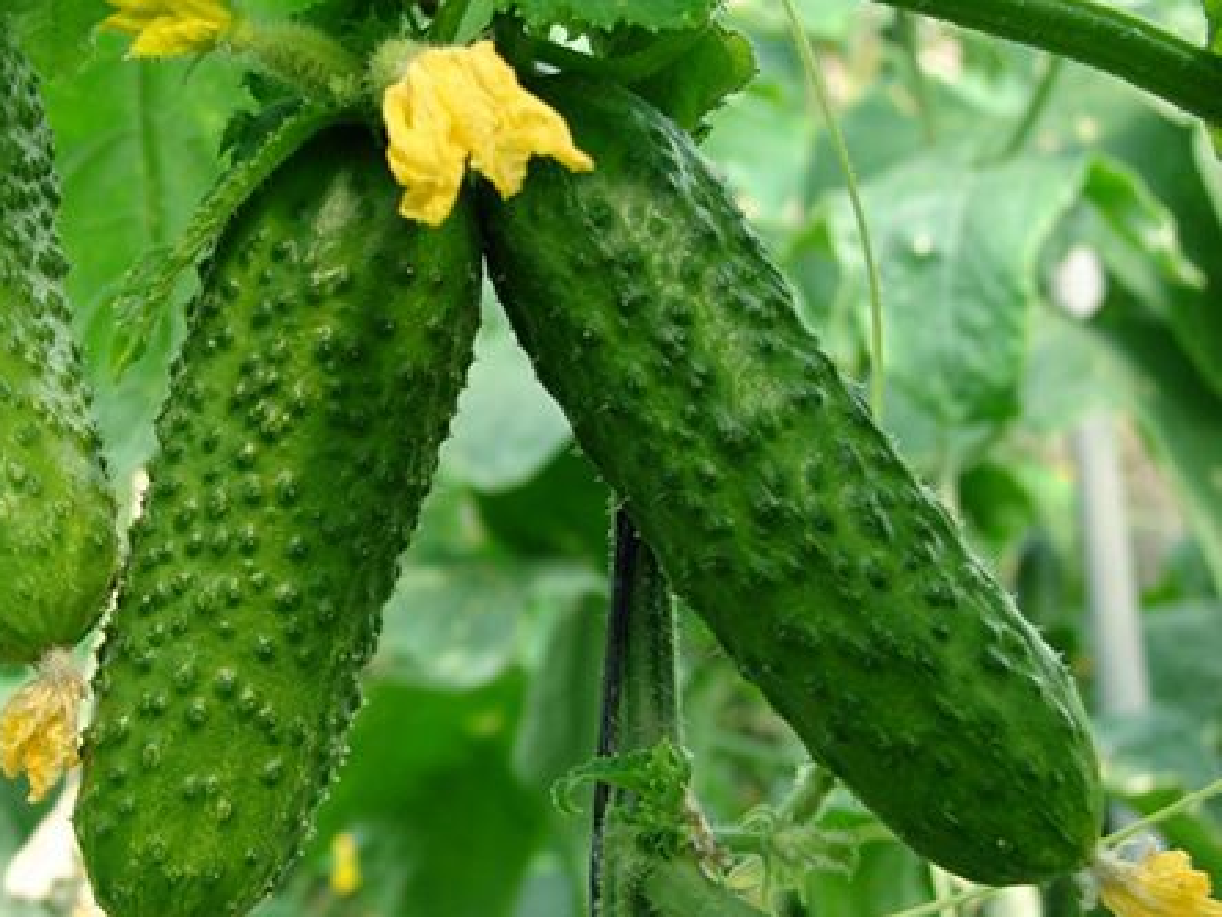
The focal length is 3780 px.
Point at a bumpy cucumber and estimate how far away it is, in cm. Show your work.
Pixel: (788, 499)
Opposite edges: (546, 92), (1052, 874)
Span in pixels = sqrt((1052 - 546)^2 + (874 - 92)^2) = 931 px
True span ≈ 12.2 cm
Distance = focal length * true span / span in pixels = 3780 * 12.2 / 931 = 49.5 cm
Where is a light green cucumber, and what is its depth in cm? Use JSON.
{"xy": [268, 535], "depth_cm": 49.4}
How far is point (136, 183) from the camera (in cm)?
66.3
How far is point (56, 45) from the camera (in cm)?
59.3
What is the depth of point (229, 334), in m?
0.51
